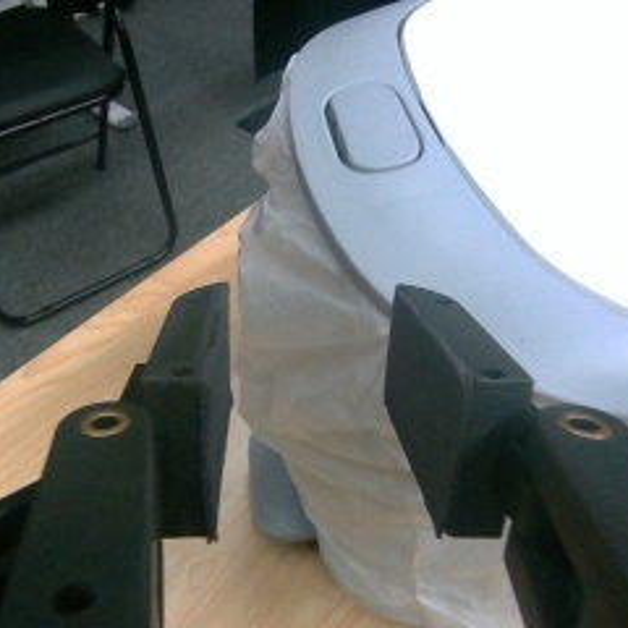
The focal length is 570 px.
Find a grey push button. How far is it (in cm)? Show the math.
Position in the image: (375, 137)
Edge pixels: (337, 141), (405, 115)
Span in pixels = √((405 - 337)² + (141 - 115)²) = 73 px
Actual span ≈ 2.0 cm
Distance = focal length · actual span / span in pixels = 570 · 2.0 / 73 = 15.6 cm
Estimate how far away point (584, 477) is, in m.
0.063
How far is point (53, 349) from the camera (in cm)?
40.6
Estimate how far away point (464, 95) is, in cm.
15.7
